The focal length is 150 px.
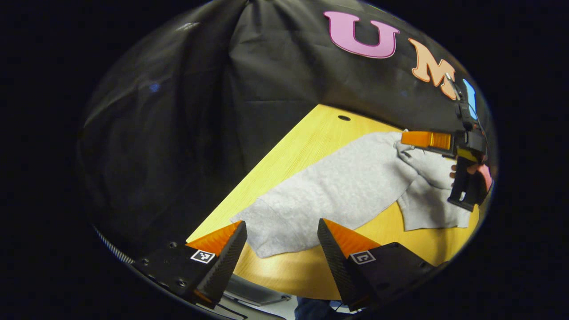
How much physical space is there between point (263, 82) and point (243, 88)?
3.74 inches

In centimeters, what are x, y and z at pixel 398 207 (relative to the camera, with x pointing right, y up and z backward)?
(22.9, -10.1, -20.6)

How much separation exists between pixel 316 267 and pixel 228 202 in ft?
0.57

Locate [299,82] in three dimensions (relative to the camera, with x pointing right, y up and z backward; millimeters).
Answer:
(69, 416, -543)

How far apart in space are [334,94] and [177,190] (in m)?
0.79

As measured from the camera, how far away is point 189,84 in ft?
1.02

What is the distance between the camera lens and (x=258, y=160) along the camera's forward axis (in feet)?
2.75

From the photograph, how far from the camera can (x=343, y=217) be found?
0.650 feet

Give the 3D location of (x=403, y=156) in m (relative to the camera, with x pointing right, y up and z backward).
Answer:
(0.328, 0.024, -0.291)

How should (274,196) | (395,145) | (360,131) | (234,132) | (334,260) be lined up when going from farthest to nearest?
(234,132), (360,131), (395,145), (274,196), (334,260)

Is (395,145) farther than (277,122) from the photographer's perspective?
No

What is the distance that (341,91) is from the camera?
1.749ft

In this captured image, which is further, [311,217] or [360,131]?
[360,131]

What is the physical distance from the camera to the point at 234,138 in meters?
0.68

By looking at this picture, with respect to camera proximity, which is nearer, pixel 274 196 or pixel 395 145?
pixel 274 196

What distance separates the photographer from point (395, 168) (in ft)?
0.92

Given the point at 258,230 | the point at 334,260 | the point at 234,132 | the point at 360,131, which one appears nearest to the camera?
the point at 334,260

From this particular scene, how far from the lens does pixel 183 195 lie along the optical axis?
42.8 cm

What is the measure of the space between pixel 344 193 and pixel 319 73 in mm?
585

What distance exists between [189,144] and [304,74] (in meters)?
0.58

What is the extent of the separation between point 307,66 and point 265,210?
2.128 ft

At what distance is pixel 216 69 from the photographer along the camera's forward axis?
15.25 inches

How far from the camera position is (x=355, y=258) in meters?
0.06
